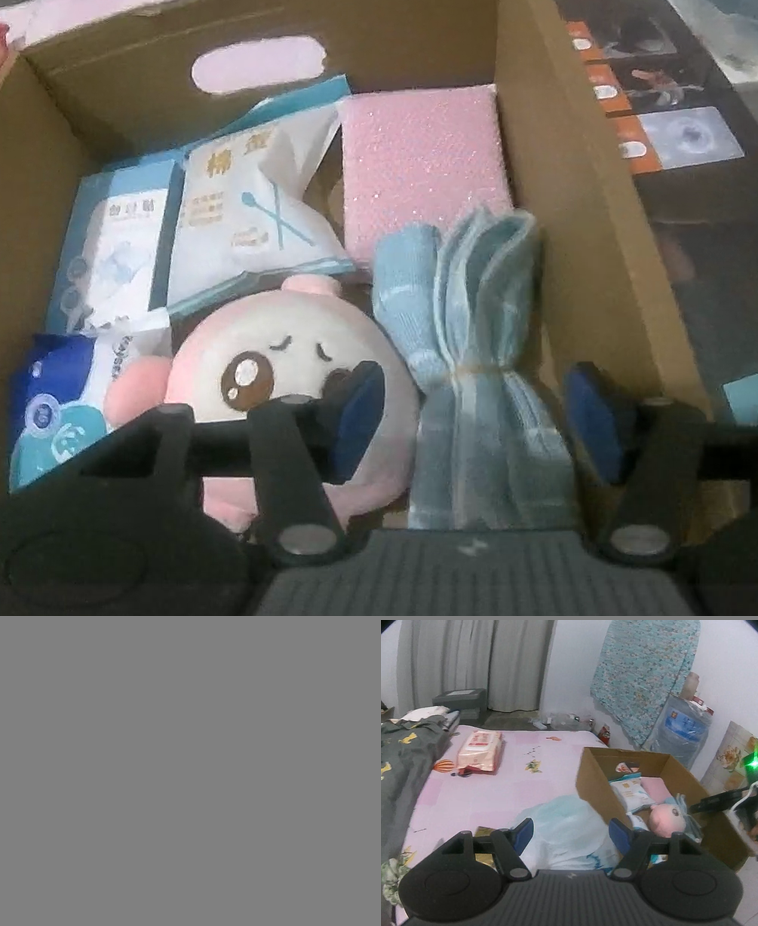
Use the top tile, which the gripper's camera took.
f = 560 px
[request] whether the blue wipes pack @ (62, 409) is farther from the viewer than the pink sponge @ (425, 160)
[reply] No
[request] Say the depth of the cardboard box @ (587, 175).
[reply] About 15.4 cm
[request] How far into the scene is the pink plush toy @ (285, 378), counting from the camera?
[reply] About 18.2 cm
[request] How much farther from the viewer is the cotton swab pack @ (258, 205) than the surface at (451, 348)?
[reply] About 5.1 cm
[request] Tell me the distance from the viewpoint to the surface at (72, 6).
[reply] About 46.8 cm
